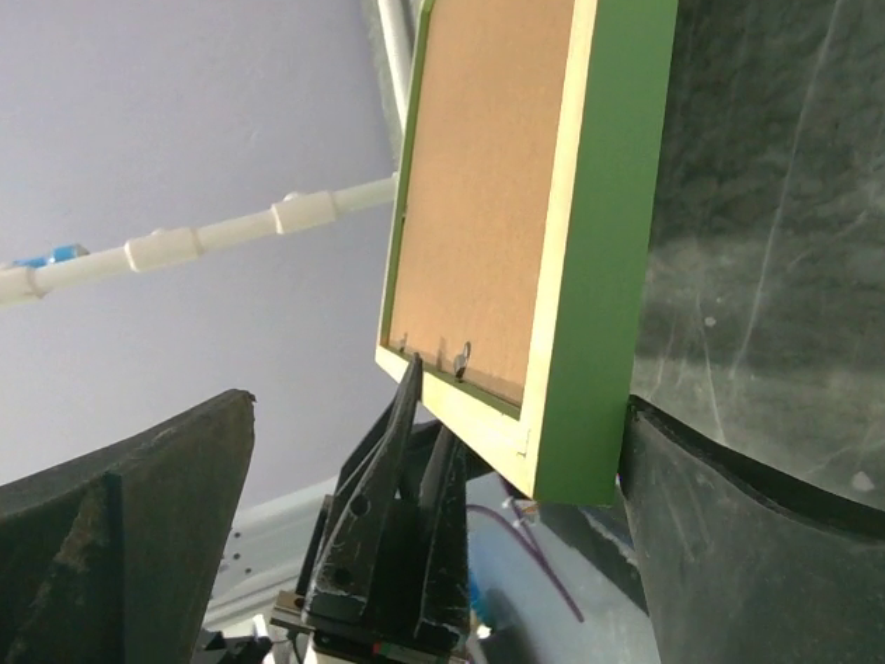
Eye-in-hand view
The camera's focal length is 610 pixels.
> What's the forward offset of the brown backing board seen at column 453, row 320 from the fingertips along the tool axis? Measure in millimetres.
97 mm
